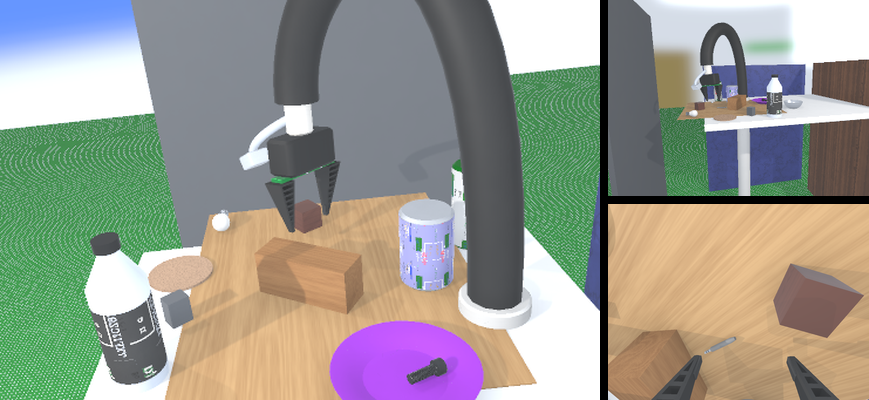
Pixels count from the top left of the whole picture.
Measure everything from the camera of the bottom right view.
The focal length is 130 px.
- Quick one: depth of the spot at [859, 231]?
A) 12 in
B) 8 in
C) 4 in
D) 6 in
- C
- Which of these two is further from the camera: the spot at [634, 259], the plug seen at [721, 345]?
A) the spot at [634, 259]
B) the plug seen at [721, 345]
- B
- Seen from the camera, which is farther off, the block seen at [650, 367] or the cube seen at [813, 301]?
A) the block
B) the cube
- A
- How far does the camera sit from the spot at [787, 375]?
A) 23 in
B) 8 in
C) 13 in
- B
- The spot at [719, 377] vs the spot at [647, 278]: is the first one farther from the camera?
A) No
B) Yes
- B
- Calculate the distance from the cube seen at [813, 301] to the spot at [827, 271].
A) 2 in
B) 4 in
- A
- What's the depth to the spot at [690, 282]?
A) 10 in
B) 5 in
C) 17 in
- B
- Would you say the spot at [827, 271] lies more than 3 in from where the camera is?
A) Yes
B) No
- A
